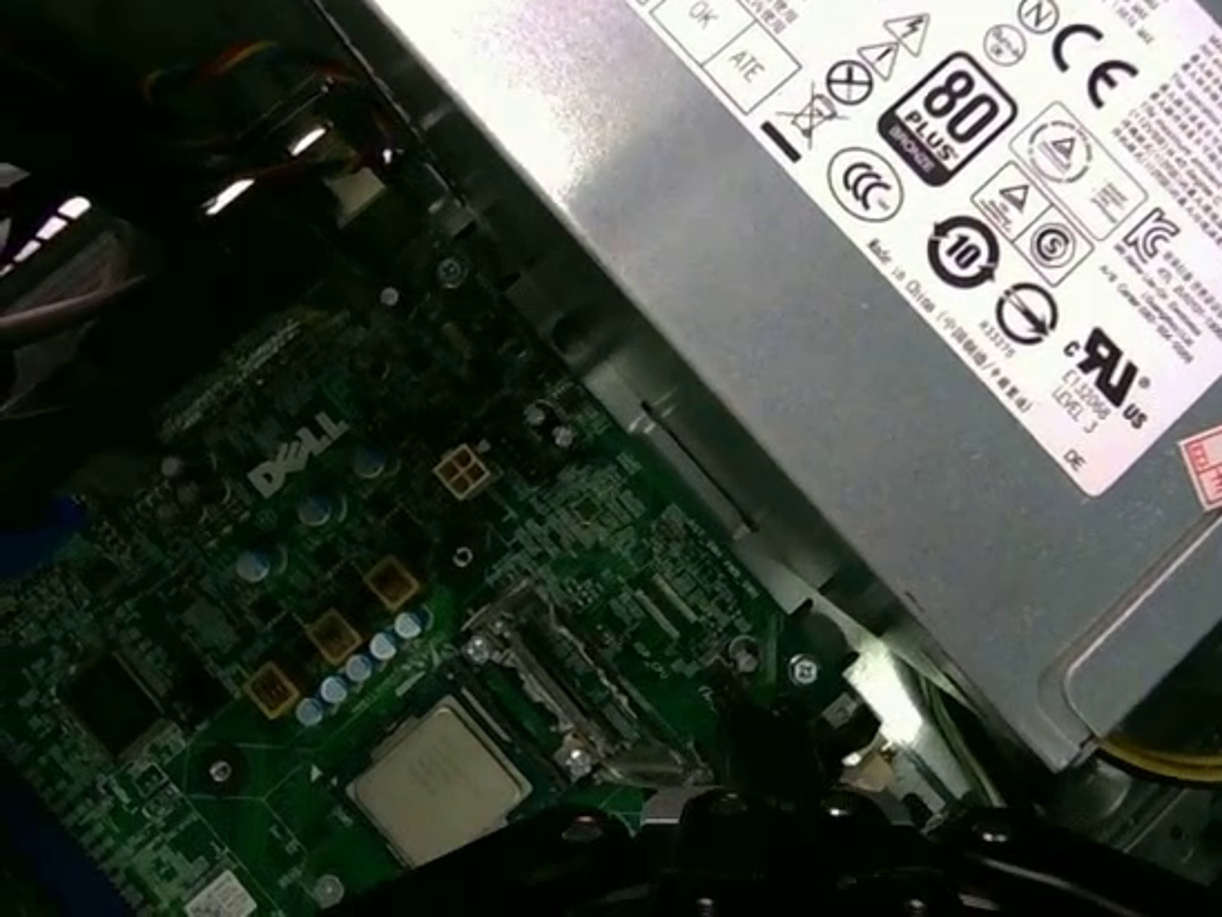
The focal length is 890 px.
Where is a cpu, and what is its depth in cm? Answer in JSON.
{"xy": [438, 782], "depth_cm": 20.5}
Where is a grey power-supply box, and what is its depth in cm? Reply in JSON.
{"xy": [895, 224], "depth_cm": 8.3}
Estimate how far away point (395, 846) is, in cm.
20.5
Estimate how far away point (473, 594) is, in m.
0.215
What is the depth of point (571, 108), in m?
0.083
